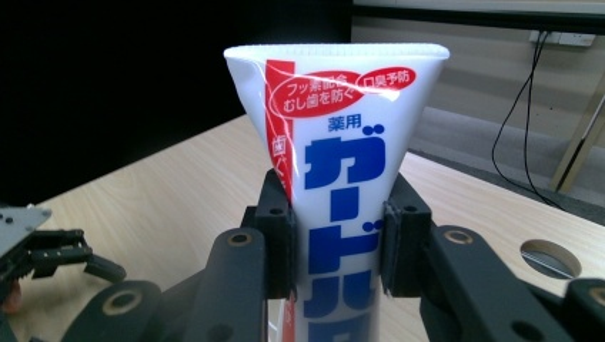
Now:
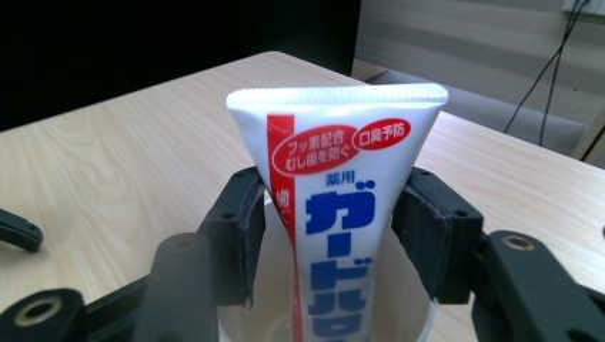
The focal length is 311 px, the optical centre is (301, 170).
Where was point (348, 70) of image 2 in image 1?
hidden
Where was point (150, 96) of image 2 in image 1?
[179, 152]
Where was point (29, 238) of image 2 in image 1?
[117, 275]
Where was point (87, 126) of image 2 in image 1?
[134, 182]
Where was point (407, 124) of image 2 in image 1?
moved
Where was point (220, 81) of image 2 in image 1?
[234, 136]
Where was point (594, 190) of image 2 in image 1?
[519, 216]
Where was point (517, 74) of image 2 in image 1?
[498, 96]
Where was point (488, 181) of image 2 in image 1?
[443, 213]
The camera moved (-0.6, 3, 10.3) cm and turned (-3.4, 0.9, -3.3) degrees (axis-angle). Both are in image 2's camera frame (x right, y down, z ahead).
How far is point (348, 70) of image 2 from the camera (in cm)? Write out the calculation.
Same point in image 1: hidden, so can't triangulate
Estimated depth ≈ 144.4 cm
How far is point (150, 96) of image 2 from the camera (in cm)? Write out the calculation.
Same point in image 1: (179, 152)
Lens distortion: small
Corrected for the turn = (179, 152) rotated by (3.4, -0.9, 3.3) degrees = (174, 126)
Shift in y = 126 - 96 = 30 px
Pixels from centre = 126 - 170 = -44 px
Depth = (focal length * move down - pixels from centre * move ahead) / shift = (311 * 3 - (-44) * 10.3) / 30 = (933 - (-453.2)) / 30 = 1386.2 / 30 = 46.2 cm
